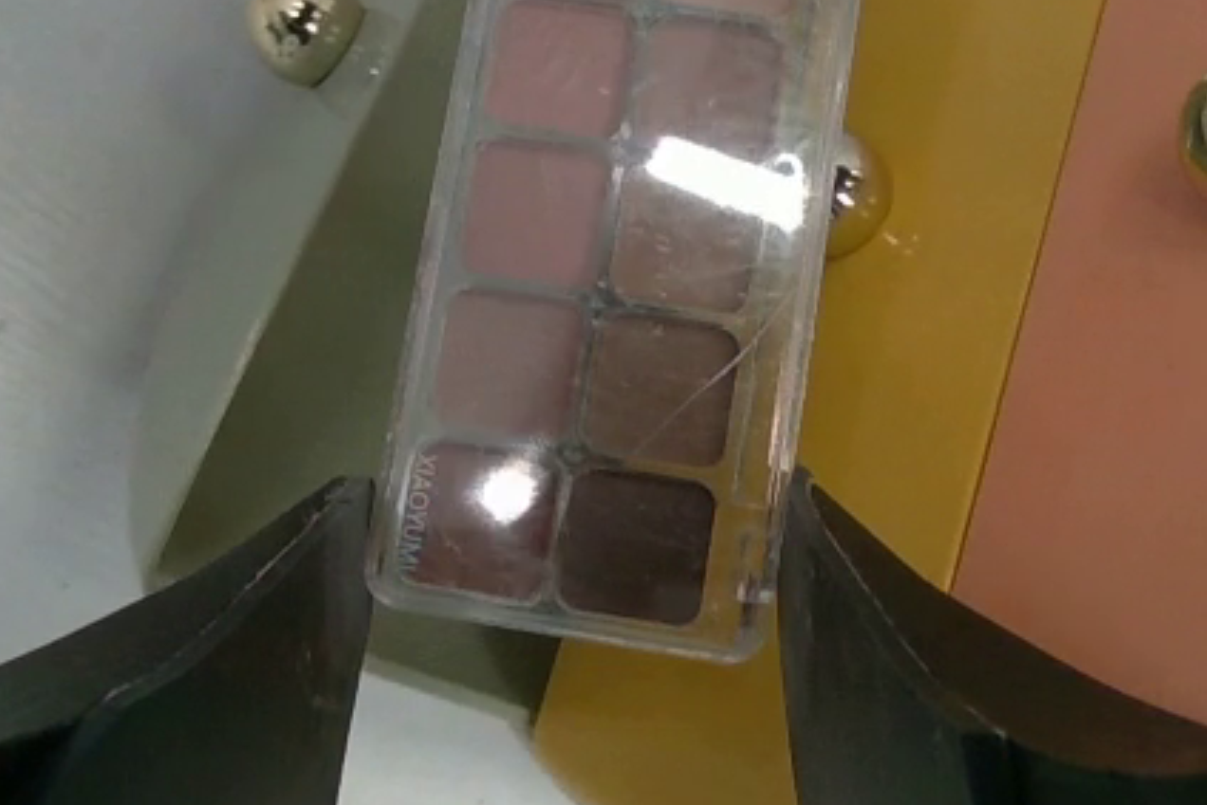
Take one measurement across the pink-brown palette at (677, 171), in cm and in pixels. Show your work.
Real size ~ 5.1 cm
Opposite edges: (448, 132), (824, 197)
Apparent size = sqrt((824 - 448)**2 + (197 - 132)**2) = 382 px
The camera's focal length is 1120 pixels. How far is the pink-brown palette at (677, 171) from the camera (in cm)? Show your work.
Depth = focal length * real size / apparent size = 1120 * 5.1 / 382 = 15.0 cm
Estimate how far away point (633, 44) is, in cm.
14.8
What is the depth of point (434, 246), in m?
0.148
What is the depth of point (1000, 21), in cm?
19.2
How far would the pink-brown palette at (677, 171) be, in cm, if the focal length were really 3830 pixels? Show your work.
Depth = focal length * real size / apparent size = 3830 * 5.1 / 382 = 51.1 cm
